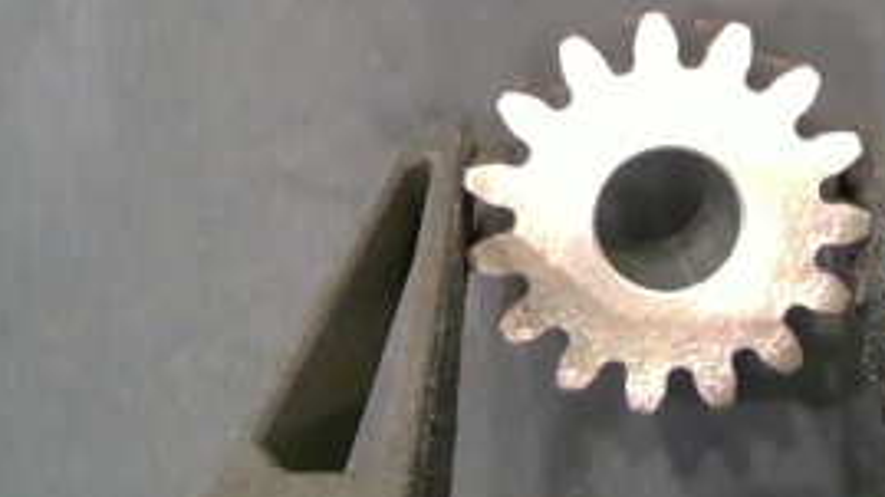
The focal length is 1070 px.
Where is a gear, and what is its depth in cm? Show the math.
Location: (656, 278)
Endpoints: (660, 14), (676, 366)
Size in pixels = √((676 - 660)² + (366 - 14)²) = 352 px
Actual size ≈ 4.2 cm
Distance = focal length · actual size / size in pixels = 1070 · 4.2 / 352 = 12.8 cm
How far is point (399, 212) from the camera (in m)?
0.105
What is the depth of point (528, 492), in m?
0.160
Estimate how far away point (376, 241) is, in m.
0.099
